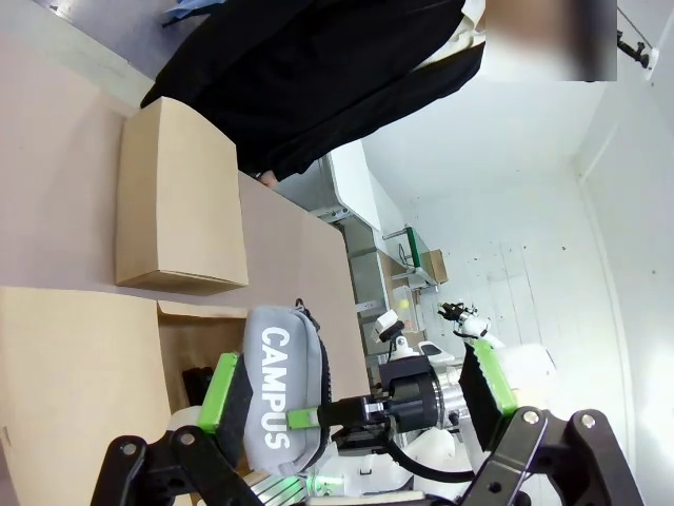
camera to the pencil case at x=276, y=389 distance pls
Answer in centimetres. 44cm.
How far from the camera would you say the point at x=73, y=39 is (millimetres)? I'd estimate 1147mm.
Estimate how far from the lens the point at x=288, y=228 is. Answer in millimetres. Approximately 933mm.
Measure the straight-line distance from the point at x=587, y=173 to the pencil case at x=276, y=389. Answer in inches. It comes to 137in.
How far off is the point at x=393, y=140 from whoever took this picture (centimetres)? The point at x=393, y=140 sits about 274cm away.
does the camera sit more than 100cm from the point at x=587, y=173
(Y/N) Y
